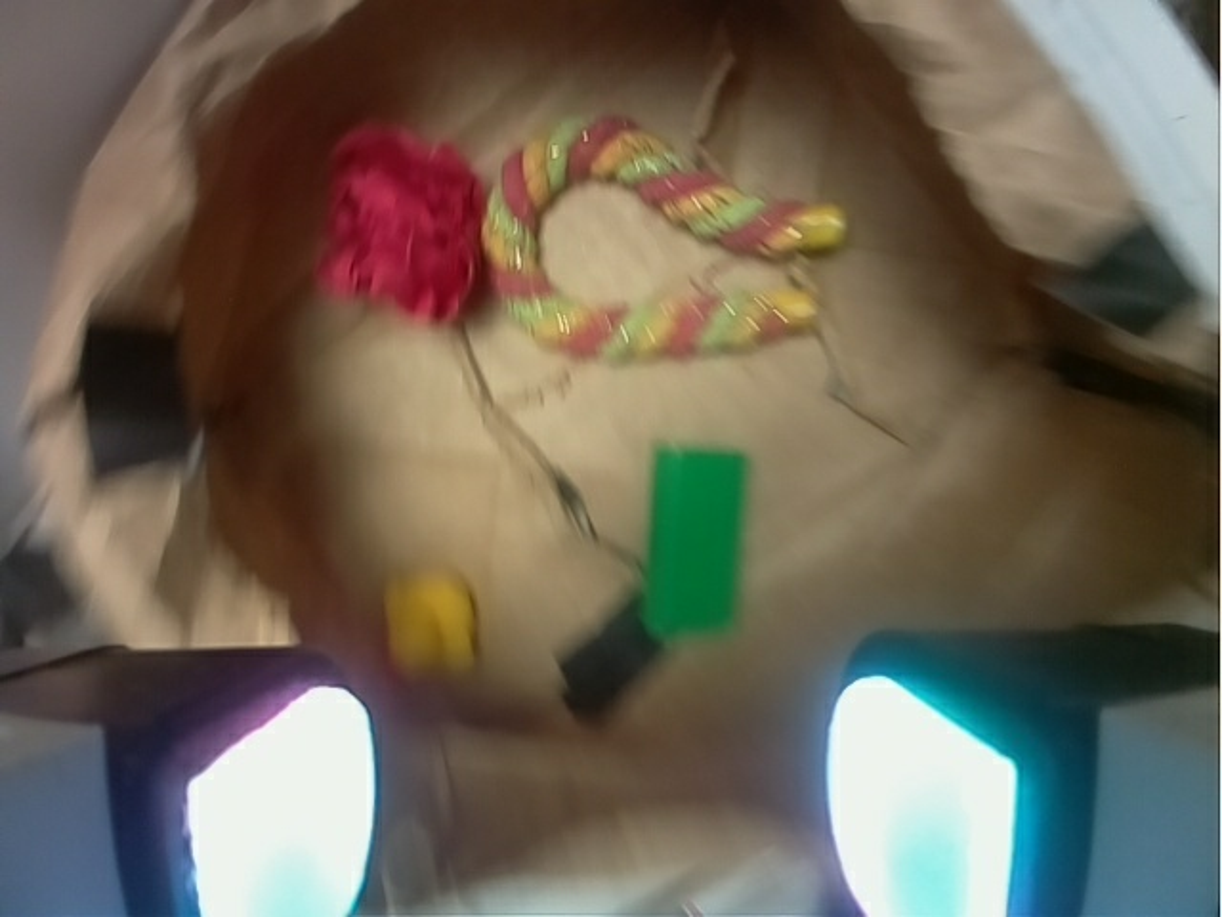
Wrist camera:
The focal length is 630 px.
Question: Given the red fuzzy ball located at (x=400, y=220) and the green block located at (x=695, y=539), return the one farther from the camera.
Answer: the green block

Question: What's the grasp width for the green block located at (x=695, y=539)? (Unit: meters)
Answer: 0.031 meters

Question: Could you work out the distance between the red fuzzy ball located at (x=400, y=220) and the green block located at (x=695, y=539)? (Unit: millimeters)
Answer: 133 millimeters

